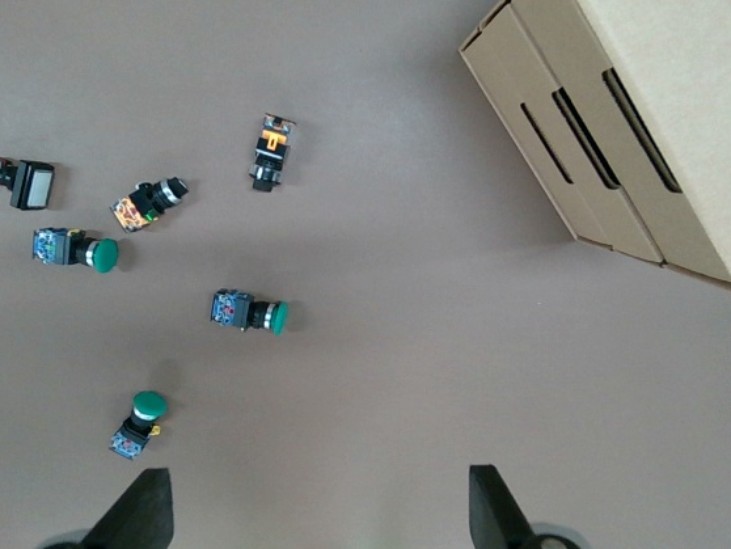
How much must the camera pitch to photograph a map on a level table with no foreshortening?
12 degrees.
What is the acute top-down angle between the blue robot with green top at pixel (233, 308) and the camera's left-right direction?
10 degrees.
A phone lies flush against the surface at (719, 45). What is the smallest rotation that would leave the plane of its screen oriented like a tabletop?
1 degree.
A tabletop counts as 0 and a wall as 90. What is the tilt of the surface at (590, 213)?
89 degrees.
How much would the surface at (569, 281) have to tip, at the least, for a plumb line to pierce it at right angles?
0 degrees.
